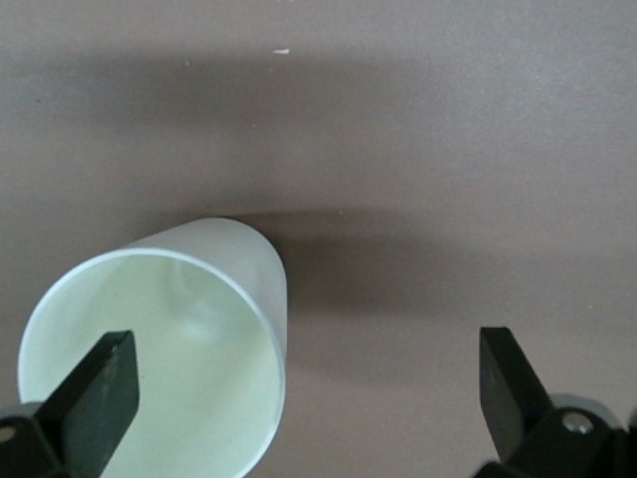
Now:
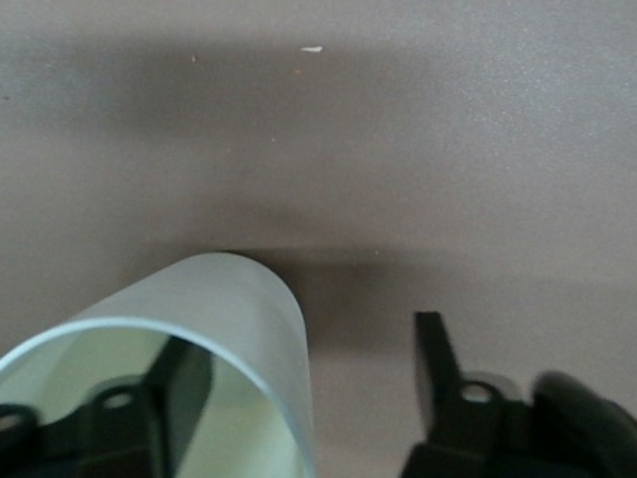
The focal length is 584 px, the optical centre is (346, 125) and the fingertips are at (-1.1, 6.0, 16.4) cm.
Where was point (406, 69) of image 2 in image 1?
[357, 64]
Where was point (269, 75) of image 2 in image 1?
[248, 74]
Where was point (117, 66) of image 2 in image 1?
[126, 72]
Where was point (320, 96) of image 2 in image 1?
[290, 89]
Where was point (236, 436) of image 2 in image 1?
[227, 362]
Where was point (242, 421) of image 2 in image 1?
[233, 350]
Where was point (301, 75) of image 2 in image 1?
[274, 73]
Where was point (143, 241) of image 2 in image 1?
[152, 210]
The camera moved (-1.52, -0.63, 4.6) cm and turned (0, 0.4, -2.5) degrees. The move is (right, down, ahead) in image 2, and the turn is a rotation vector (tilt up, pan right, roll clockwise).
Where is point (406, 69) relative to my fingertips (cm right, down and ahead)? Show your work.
In image 1: (357, 64)
Lens distortion: small
Without the rotation = (357, 64) rotated by (0, -0.4, 2.5) degrees = (356, 64)
Shift in x = 356 - 406 = -50 px
Pixels from centre = 356 - 346 = 10 px
Depth = (focal length * move right - pixels from centre * move ahead) / shift = (584 * (-1.52) - 10 * 4.6) / (-50) = (-887.68 - 46) / (-50) = -933.68 / (-50) = 18.7 cm
Right of the camera = (x - centre x) * depth / focal length = (406 - 346) * 18.7 / 584 = 1.9 cm
Down from the camera = (y - centre y) * depth / focal length = (69 - 125) * 18.7 / 584 = -1.8 cm
Offset = (right, down, depth) - fingertips = (1.9, -1.8, 18.7) - (-1.1, 6.0, 16.4) = (3.0, -7.8, 2.3) cm
Between the fingers? no
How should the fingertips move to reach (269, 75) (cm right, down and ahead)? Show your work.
In image 1: (248, 74)
Lens distortion: small
Without the rotation = (248, 74) rotated by (0, -0.4, 2.5) degrees = (246, 70)
Shift in x = 246 - 269 = -23 px
Pixels from centre = 246 - 346 = -100 px
Depth = (focal length * move right - pixels from centre * move ahead) / shift = (584 * (-1.52) - (-100) * 4.6) / (-23) = (-887.68 - (-460)) / (-23) = -427.68 / (-23) = 18.6 cm
Right of the camera = (x - centre x) * depth / focal length = (269 - 346) * 18.6 / 584 = -2.5 cm
Down from the camera = (y - centre y) * depth / focal length = (75 - 125) * 18.6 / 584 = -1.6 cm
Offset = (right, down, depth) - fingertips = (-2.5, -1.6, 18.6) - (-1.1, 6.0, 16.4) = (-1.4, -7.6, 2.2) cm
Between the fingers? no
